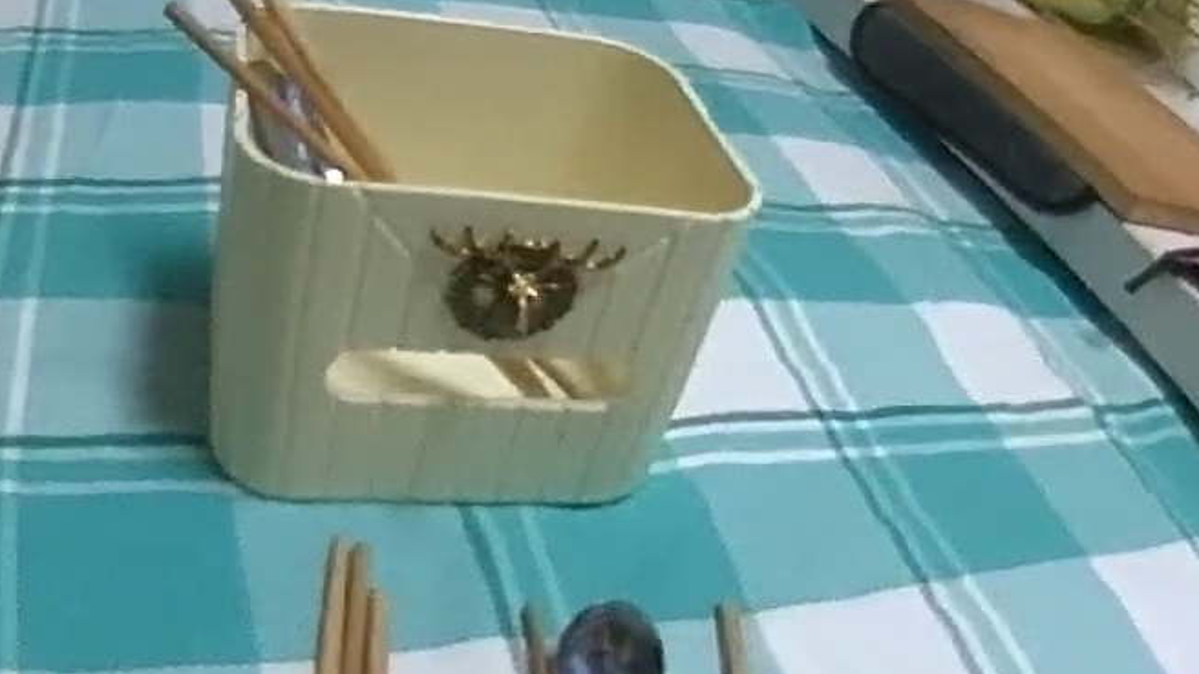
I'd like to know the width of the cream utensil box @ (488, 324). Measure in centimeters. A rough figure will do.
15 cm.

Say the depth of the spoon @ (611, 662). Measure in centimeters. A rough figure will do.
33 cm.

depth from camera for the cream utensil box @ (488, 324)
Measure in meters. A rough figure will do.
0.33 m.

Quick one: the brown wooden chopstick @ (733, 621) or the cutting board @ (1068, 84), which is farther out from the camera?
The cutting board.

